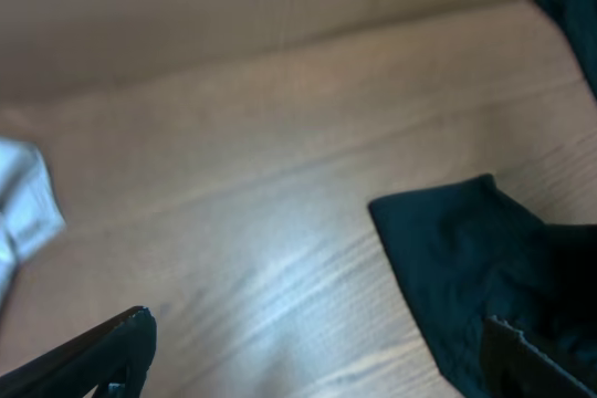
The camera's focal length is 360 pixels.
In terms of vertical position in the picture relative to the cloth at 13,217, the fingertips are further down.
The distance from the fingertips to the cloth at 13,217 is 33.7 cm.
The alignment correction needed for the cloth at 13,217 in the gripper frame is 26.4 cm left and 7.6 cm down.
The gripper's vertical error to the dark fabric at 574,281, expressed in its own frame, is 19.2 cm down.
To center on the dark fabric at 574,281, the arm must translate right.
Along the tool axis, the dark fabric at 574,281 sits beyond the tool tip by 25.6 cm.
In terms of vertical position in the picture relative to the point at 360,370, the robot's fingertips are further up.
